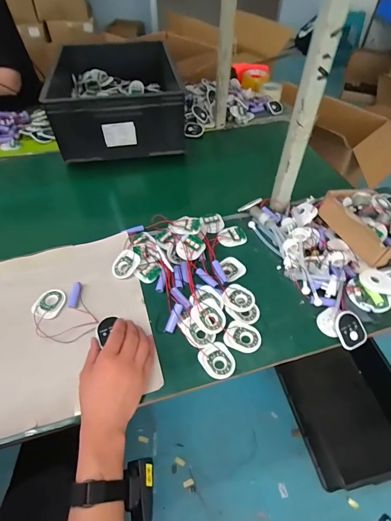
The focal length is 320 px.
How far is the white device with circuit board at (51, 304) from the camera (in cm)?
56.7
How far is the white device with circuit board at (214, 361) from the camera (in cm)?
49.5
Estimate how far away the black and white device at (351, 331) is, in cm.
51.7
